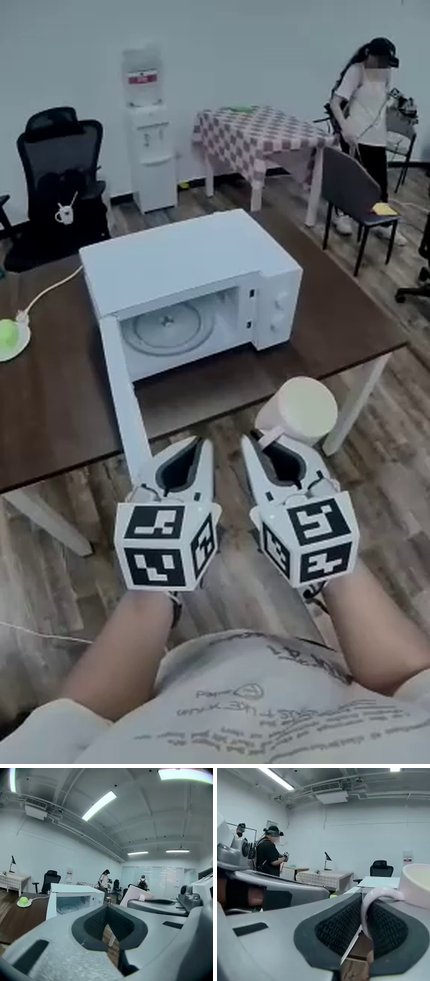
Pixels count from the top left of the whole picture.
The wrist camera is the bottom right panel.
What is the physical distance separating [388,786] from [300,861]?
367.0cm

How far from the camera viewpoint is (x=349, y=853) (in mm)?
2957

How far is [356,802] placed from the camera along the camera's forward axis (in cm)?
266.2

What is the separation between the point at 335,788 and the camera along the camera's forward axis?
215.7cm

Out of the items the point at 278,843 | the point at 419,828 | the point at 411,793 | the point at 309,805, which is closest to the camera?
the point at 411,793

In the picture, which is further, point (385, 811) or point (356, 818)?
point (356, 818)

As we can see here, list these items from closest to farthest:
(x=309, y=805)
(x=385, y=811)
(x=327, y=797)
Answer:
1. (x=385, y=811)
2. (x=327, y=797)
3. (x=309, y=805)

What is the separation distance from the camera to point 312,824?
11.740 ft

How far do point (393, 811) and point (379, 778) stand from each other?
1011 millimetres

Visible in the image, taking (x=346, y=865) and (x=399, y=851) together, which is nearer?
(x=399, y=851)

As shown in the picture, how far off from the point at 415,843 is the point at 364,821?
1547 millimetres

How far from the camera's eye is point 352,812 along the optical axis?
2778 millimetres

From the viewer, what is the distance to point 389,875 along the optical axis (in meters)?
1.765

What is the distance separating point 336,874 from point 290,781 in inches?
115.36

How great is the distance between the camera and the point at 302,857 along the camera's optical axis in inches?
153.78

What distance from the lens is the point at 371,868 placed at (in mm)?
2072

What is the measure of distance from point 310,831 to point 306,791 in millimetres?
1290

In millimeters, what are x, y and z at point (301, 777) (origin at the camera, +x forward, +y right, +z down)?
(2541, -914, -2703)

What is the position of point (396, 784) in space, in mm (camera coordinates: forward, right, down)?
(1691, 1745, -2343)

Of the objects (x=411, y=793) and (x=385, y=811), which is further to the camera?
(x=385, y=811)

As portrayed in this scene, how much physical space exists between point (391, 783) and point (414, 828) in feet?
4.779

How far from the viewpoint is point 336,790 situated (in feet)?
7.419

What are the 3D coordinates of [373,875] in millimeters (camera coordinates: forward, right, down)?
(2033, 987, 64)
